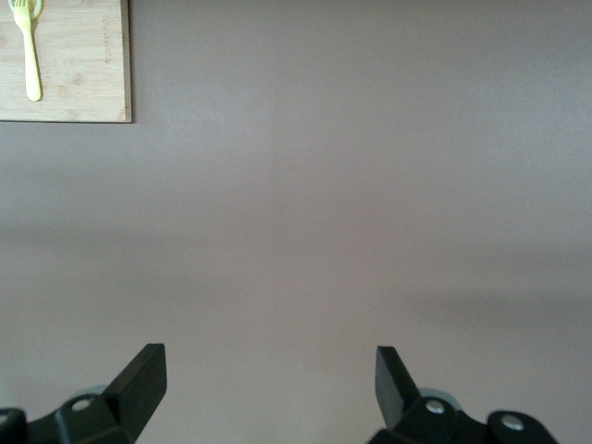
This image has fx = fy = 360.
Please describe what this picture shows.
The picture shows a plain greyish surface with part of a light wooden board in the upper left corner, a pale yellow fork resting on the board, and two black gripper fingers at the bottom edge.
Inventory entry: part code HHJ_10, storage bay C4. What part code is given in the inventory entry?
The part code given is HHJ_10.
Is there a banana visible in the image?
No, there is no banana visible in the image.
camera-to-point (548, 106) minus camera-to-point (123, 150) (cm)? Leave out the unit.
-11.3
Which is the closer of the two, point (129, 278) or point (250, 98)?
point (250, 98)
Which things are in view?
A wooden board, a pale yellow fork, a greyish surface and two black gripper fingers are in view.
